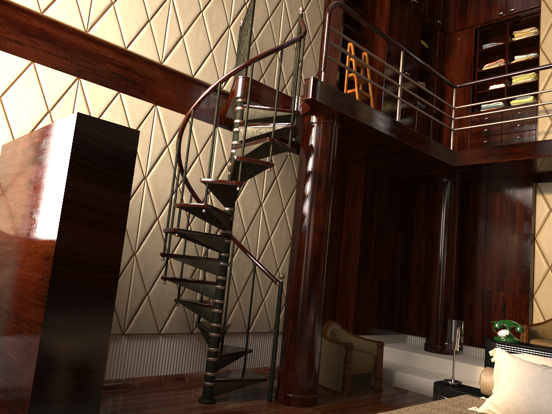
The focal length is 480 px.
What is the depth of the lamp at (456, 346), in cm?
297.9
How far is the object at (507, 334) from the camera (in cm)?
301.0
